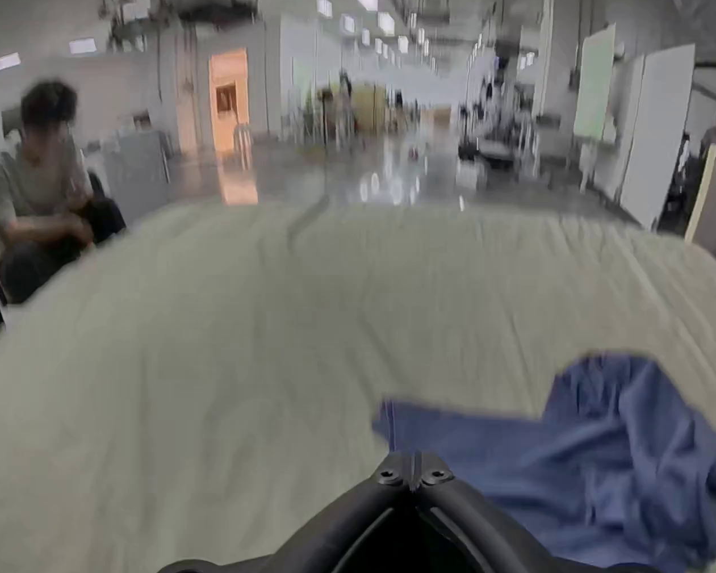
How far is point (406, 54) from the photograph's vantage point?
5374 millimetres

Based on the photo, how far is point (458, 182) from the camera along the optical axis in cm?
310.3

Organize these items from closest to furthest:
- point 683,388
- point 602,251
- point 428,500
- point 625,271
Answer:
point 428,500 → point 683,388 → point 625,271 → point 602,251

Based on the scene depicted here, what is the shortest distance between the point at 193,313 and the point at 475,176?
2.92 meters

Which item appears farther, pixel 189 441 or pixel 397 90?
pixel 397 90

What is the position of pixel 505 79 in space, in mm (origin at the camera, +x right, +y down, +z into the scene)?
(1604, -2500, 3052)

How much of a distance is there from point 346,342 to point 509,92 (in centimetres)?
399.9

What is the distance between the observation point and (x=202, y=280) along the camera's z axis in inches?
22.84

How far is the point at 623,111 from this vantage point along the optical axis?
236.7cm

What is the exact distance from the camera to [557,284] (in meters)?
0.51

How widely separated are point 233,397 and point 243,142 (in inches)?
255.77

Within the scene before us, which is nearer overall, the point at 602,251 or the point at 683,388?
the point at 683,388

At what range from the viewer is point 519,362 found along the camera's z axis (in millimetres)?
359

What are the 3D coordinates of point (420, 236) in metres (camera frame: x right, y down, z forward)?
(0.136, -0.112, 0.700)

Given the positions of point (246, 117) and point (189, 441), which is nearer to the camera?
point (189, 441)

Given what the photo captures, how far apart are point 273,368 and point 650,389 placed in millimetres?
457

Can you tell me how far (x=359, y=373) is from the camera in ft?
1.20

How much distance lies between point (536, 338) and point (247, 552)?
1.383 ft

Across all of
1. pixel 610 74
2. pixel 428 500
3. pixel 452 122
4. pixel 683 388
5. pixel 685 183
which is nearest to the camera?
pixel 428 500

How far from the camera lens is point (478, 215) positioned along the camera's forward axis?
82.1 cm

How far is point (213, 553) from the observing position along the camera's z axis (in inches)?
7.58

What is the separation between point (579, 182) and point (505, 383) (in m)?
4.44

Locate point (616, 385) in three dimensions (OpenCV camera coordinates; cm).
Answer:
(29.5, 11.2, 27.8)
